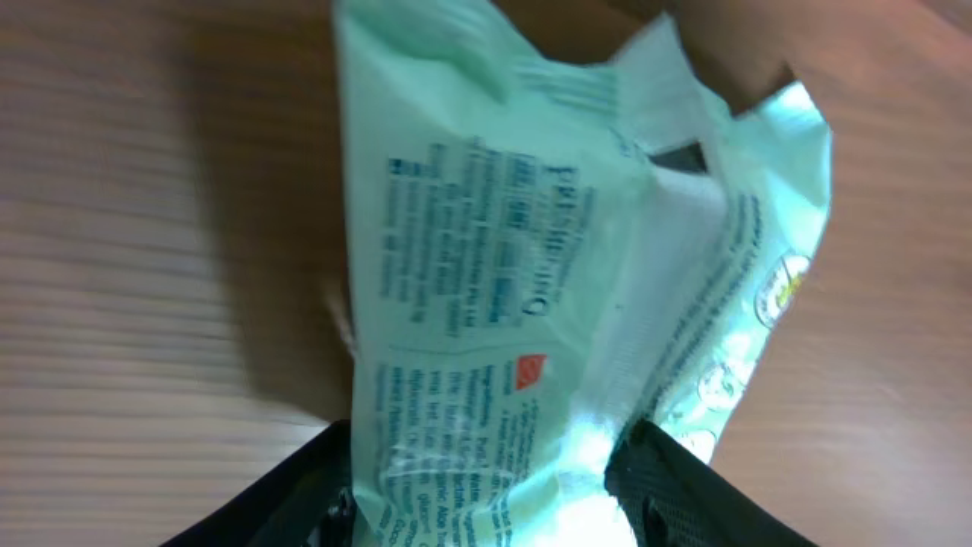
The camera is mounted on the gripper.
1. How far are the tips of the gripper jaws from the mint-green pouch at (x=517, y=227)?
About 4.4 cm.
